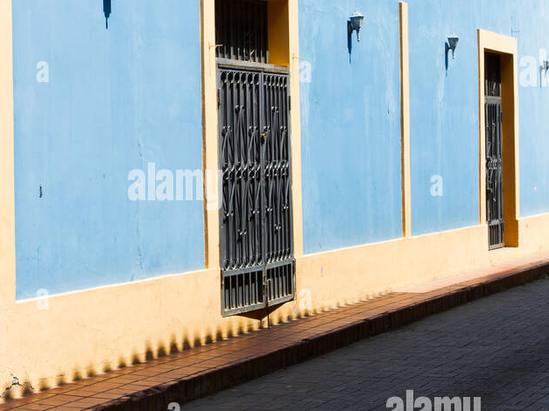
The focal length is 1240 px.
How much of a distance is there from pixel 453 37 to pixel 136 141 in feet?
26.5

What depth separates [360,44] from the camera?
546 inches

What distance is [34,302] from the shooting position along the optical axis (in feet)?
27.5

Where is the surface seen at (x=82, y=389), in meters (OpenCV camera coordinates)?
(-1.32, 1.27, 8.48)

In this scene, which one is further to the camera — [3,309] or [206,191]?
[206,191]

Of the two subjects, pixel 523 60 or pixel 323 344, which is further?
pixel 523 60

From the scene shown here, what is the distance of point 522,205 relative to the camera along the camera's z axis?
19.6 metres

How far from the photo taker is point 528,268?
16.8 metres

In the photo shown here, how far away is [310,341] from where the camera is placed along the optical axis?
35.2 feet

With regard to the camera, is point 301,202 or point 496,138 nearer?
point 301,202

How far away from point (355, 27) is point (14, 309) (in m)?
6.66

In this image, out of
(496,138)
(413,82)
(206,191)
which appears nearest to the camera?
(206,191)

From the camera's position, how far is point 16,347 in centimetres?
817

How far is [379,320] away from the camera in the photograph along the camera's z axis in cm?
1205

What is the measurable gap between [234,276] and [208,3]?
95.2 inches

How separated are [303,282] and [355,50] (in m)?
2.93

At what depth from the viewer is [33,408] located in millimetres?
7834

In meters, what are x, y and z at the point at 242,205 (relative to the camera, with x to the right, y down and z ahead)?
(-0.29, 0.00, 11.31)

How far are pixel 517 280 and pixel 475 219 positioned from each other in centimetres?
143

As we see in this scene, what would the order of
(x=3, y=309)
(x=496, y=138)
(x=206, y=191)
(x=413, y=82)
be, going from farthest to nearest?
(x=496, y=138) > (x=413, y=82) > (x=206, y=191) > (x=3, y=309)

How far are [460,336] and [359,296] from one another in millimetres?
1895

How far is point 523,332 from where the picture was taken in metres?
12.1

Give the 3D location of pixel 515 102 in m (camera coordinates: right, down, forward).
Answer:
(3.64, -1.56, 19.26)
